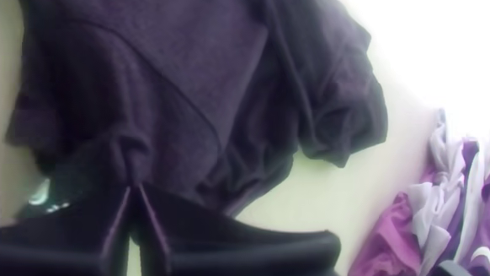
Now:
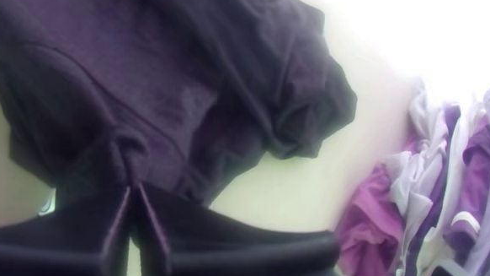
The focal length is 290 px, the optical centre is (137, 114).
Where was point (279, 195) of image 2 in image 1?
[309, 217]
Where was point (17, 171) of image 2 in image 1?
[16, 161]
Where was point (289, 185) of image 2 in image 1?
[319, 207]
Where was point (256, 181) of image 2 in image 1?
[288, 200]
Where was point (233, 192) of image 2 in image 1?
[264, 210]
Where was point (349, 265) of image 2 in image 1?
out of view
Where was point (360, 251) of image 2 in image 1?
out of view
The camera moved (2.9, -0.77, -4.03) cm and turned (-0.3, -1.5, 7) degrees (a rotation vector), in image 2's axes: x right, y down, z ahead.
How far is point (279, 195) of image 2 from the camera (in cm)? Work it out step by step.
In image 1: (309, 217)
Lens distortion: too large to triangulate
Depth: about 24.4 cm
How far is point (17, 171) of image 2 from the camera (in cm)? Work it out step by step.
In image 1: (16, 161)
Lens distortion: too large to triangulate
Depth: about 24.3 cm
